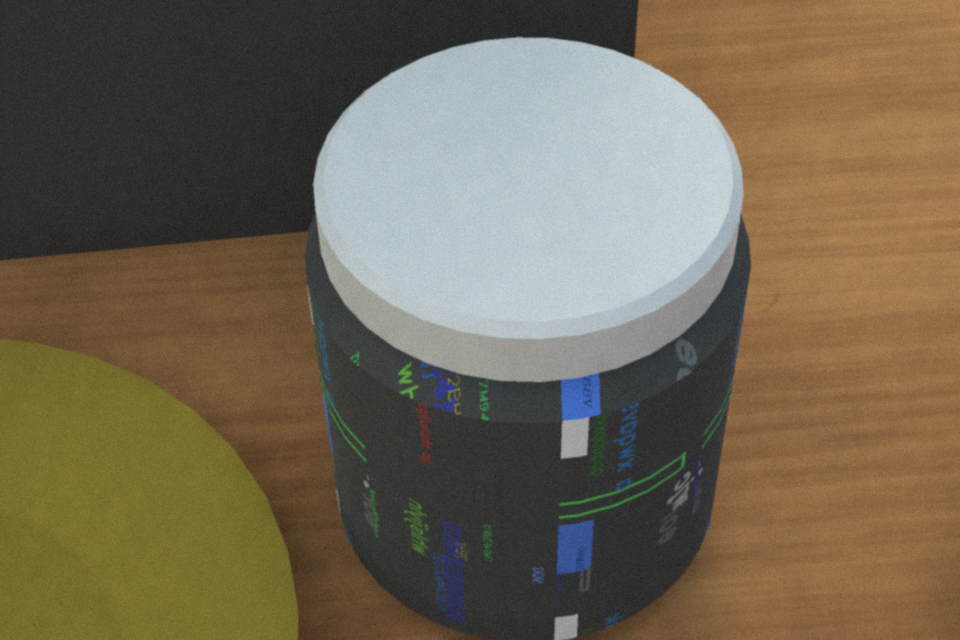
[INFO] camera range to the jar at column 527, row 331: 26.3 cm
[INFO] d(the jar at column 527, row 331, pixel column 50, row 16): 15.3 cm
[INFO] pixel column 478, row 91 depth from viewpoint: 30.0 cm
